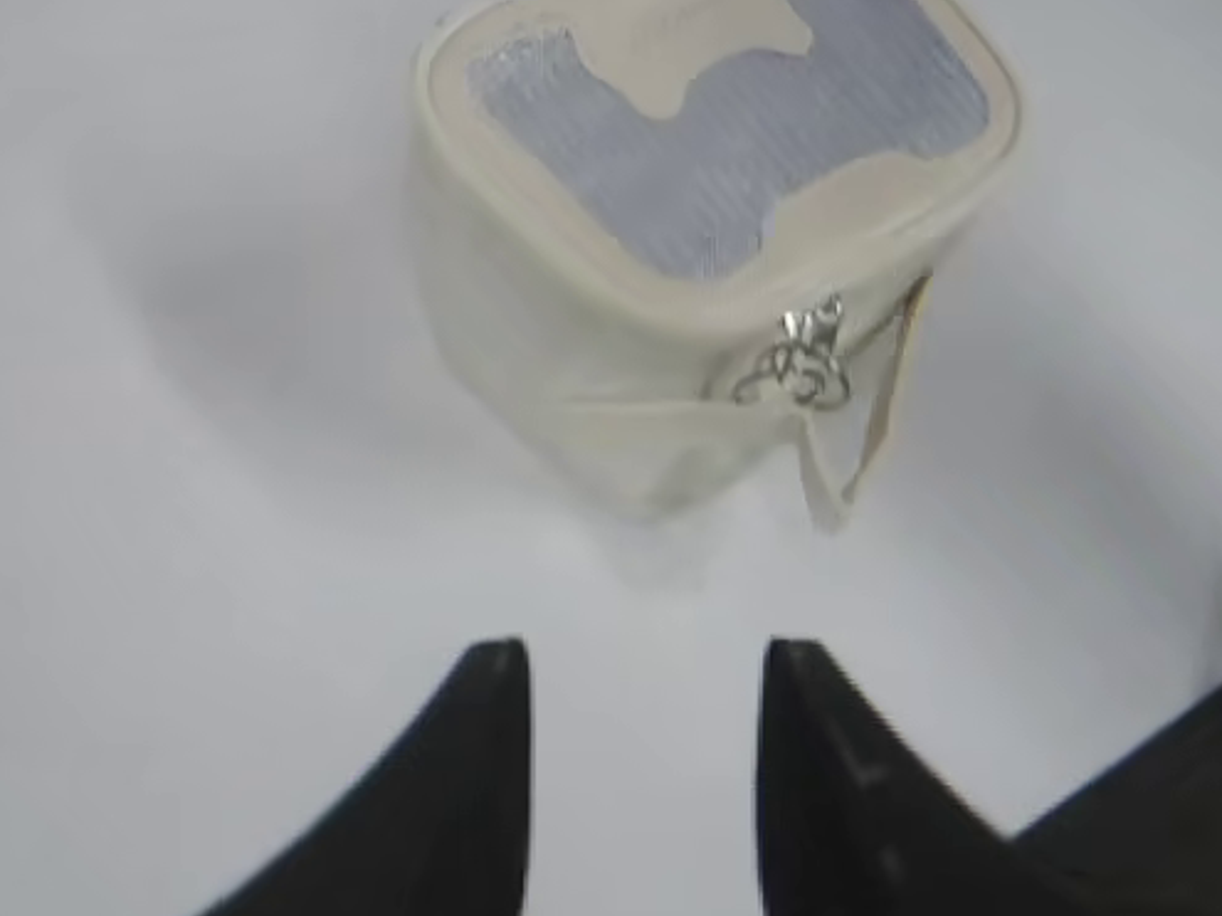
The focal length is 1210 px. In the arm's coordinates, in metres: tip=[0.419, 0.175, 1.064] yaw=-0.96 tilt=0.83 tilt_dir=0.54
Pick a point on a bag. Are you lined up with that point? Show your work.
Bag: at (670, 213)
Going straight down, the gripper lands at: (542, 913)
Error right in the picture: about 0.025 m
Error up in the picture: about 0.179 m
Picture right, in the arm's axes = (cos(yaw), sin(yaw)) = (cos(-0.96), sin(-0.96)) = (0.574, -0.819)
Picture up, in the arm's axes = (-sin(yaw), cos(yaw)) = (0.819, 0.574)
Move = error right * picture right + error up * picture up = 0.025 * (0.574, -0.819) + 0.179 * (0.819, 0.574) = (0.161, 0.082) m
Goal = tip + move = (0.419, 0.175) + (0.161, 0.082) = (0.580, 0.257) m
Distance to move = sqrt(0.161^2 + 0.082^2) = 0.181 m
Lined up (within 0.02 m)? 0.181 >= 0.02, so no
